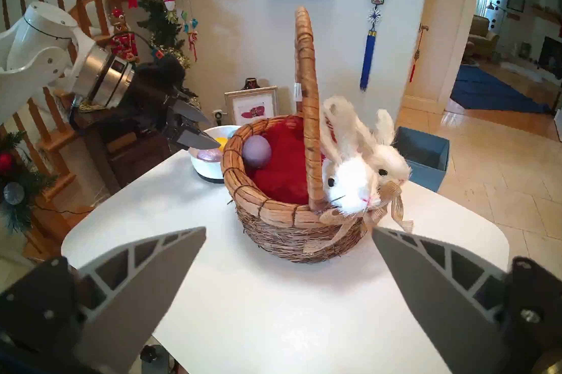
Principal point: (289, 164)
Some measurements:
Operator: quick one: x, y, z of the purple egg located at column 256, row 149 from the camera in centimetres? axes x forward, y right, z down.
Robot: (34.1, -4.5, -2.0)
